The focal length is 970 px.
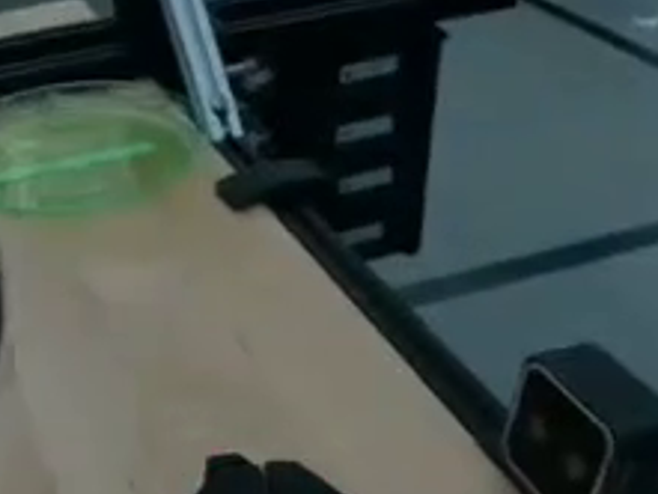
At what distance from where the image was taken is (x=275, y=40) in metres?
0.700

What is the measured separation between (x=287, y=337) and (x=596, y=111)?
7.560ft

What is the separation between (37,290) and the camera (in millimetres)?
448

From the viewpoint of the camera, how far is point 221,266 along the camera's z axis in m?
0.471

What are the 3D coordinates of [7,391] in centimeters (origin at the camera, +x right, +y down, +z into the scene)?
(-13.4, 6.0, 38.4)

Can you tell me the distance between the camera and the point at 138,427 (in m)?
0.369

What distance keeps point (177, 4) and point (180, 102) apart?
0.060 m

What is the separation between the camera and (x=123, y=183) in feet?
1.763

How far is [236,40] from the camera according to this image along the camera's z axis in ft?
2.248

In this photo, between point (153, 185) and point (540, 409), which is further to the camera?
point (153, 185)

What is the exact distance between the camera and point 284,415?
381mm

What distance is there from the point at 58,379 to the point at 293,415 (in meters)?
0.101

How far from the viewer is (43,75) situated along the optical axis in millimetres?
641

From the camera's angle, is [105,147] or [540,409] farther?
[105,147]

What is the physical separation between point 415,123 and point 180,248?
337 mm

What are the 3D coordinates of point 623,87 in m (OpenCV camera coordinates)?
(0.757, -0.410, 2.729)

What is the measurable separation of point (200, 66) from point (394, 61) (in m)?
0.196

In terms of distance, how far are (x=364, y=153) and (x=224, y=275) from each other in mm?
318

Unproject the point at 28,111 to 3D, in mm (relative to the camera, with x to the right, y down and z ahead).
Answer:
(-193, -87, 607)

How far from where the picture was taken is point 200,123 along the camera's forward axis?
591mm
